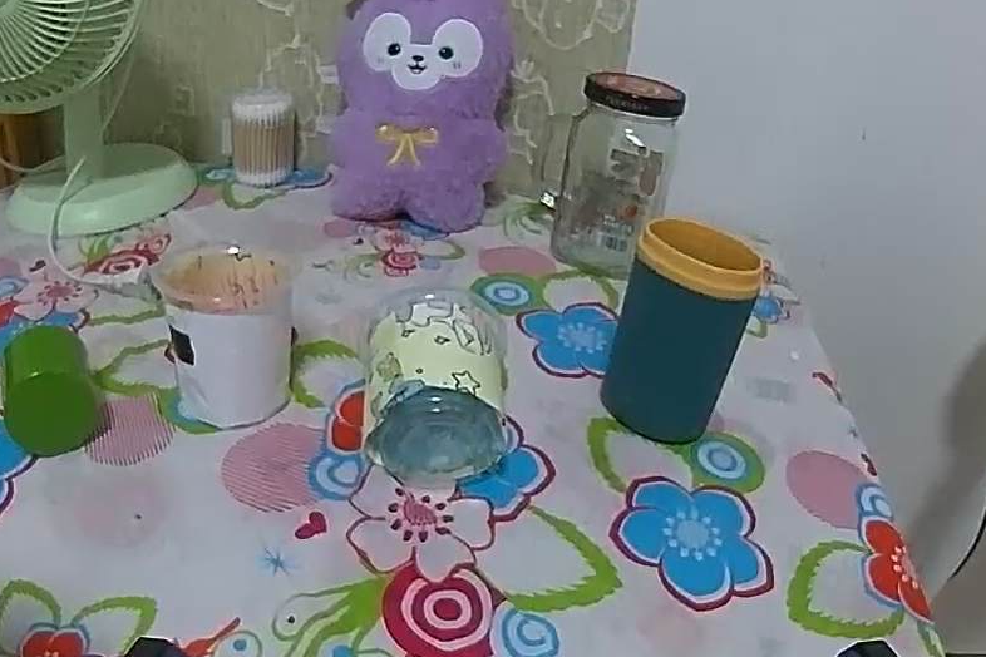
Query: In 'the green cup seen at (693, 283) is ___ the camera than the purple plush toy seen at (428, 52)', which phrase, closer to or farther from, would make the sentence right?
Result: closer to
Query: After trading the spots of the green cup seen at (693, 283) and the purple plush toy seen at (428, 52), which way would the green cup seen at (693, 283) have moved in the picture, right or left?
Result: left
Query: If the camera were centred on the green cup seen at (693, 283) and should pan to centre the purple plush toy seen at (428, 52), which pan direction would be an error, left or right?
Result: right
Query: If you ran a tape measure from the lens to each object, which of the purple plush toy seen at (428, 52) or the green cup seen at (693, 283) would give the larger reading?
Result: the purple plush toy
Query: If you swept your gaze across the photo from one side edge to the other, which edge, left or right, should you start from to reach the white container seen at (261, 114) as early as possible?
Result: left
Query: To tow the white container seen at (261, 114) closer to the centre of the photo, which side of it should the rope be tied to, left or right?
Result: right
